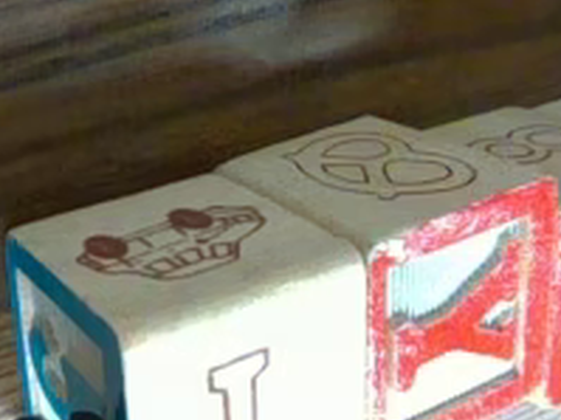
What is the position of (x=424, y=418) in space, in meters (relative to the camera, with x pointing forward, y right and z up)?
(0.118, 0.016, -0.025)

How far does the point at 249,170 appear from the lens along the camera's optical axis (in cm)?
12.3

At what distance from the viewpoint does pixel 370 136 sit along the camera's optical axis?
0.14m

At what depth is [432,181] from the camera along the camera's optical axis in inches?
4.77

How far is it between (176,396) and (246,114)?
0.05m

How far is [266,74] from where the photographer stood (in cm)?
12.8

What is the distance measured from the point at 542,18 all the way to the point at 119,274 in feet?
0.30

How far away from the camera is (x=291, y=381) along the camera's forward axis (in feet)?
0.34

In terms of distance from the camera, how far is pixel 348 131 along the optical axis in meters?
0.14

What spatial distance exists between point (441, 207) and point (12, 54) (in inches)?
2.10

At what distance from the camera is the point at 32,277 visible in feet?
0.35

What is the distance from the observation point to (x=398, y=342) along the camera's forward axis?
112 millimetres

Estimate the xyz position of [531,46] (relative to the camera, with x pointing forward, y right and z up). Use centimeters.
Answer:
(16.0, 3.9, 2.7)

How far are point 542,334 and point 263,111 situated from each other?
0.04 m

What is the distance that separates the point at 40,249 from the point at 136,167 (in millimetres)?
20

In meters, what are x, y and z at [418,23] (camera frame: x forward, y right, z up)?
(0.143, 0.020, 0.028)

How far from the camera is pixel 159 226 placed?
0.11 m

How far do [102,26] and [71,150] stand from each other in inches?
0.63
